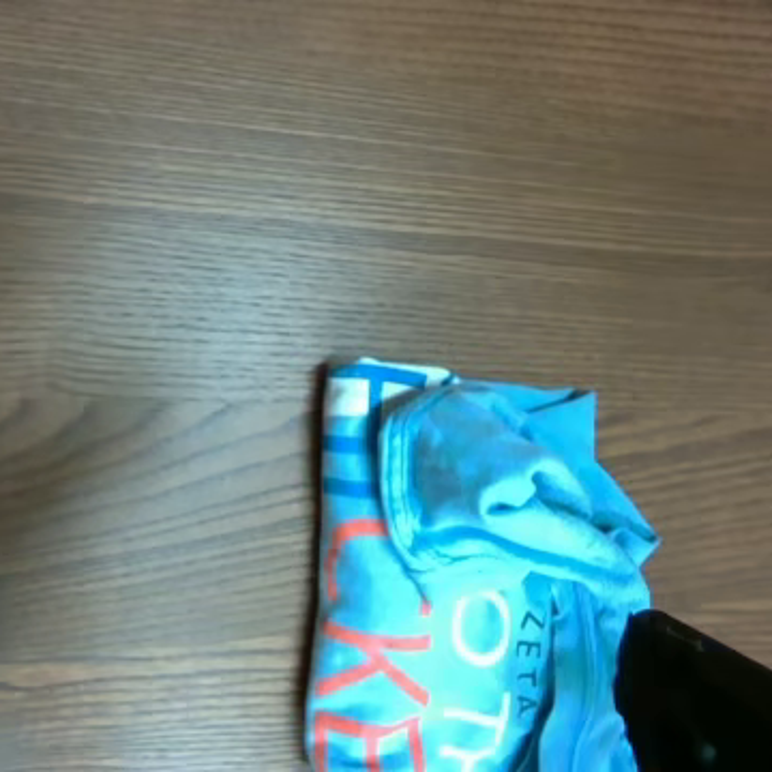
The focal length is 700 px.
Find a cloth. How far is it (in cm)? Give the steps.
Pixel: (492, 539)
Opposite edges: (319, 564), (645, 583)
Span in the image = √((645 − 319)² + (583 − 564)²) = 327 px
True span ≈ 15.7 cm
Depth = focal length × true span / span in the image = 700 × 15.7 / 327 = 33.6 cm
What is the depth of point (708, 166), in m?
0.419
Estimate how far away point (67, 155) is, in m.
0.313
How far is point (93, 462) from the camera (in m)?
0.324
